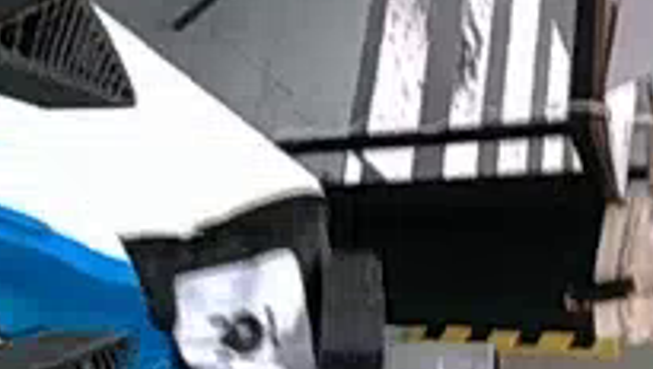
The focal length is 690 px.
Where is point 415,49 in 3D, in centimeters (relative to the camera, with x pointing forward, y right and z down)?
(289.1, 37.5, -56.2)

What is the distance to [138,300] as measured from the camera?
17.95 inches

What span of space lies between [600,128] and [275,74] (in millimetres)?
1050

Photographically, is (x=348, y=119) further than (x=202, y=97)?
Yes

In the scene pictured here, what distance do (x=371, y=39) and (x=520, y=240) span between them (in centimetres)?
120.5

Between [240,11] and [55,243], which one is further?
[240,11]

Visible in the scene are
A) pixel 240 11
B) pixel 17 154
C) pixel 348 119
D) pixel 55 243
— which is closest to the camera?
pixel 55 243

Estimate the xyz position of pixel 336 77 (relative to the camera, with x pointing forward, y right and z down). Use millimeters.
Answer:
(2325, 35, -354)

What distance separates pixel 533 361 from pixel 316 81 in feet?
4.005

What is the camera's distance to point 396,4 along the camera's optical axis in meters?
2.772

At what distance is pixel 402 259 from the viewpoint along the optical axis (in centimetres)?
176.0

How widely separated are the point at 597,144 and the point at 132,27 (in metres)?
1.012

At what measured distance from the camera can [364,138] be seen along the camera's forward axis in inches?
55.42

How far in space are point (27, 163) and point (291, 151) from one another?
104.9cm

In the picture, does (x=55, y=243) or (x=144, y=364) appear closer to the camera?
(x=55, y=243)

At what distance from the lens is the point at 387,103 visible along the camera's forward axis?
2650 millimetres

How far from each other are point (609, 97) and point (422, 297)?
2.357 feet

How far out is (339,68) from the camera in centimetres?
234.3

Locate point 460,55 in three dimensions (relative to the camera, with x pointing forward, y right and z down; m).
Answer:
(3.367, 0.655, -0.627)

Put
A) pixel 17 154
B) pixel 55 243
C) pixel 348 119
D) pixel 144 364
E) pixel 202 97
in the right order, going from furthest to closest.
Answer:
1. pixel 348 119
2. pixel 202 97
3. pixel 144 364
4. pixel 17 154
5. pixel 55 243

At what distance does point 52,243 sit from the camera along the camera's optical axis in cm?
38.3

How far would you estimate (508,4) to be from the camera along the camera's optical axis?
4.151 meters

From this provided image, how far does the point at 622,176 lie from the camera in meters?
1.340
